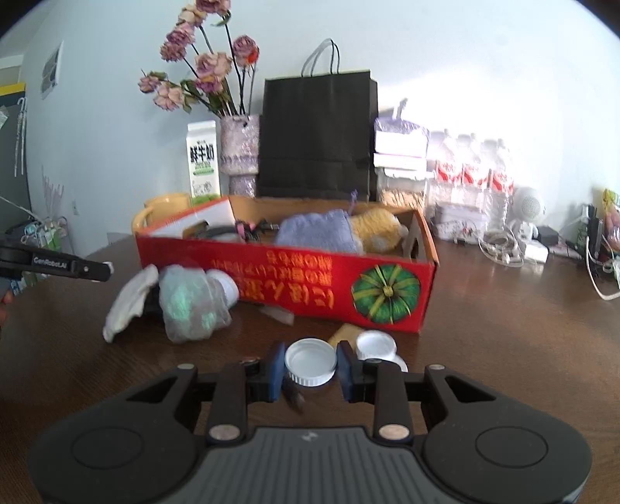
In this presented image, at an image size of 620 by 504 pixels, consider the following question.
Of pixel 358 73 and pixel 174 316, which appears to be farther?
pixel 358 73

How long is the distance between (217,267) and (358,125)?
0.419 m

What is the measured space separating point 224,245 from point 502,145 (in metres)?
0.602

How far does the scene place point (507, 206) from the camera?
523 mm

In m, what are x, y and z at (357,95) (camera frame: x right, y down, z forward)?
(0.092, -0.365, 0.482)

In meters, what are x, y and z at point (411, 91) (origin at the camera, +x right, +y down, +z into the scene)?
(0.228, -0.429, 0.526)

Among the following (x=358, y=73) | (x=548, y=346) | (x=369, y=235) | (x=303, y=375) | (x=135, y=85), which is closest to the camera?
(x=303, y=375)

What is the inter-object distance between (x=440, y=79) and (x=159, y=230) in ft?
2.117

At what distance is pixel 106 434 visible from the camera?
0.045m

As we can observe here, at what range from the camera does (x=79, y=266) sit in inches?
6.79

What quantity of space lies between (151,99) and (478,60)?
102.8cm

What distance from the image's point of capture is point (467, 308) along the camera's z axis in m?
0.292

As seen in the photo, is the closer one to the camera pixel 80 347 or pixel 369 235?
pixel 80 347

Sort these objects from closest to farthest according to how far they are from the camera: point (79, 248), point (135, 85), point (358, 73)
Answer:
point (358, 73)
point (135, 85)
point (79, 248)

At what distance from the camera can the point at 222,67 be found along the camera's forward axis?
472mm

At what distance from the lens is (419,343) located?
0.241 m

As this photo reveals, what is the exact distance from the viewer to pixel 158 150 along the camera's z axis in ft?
2.792

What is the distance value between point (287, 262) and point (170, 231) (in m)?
0.203

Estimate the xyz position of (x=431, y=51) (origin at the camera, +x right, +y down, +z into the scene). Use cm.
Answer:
(27.6, -52.2, 46.2)

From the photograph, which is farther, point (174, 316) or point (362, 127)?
point (362, 127)

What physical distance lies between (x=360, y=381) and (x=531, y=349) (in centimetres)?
24.2

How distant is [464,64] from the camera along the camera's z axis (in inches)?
17.64

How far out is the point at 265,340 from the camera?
244 millimetres
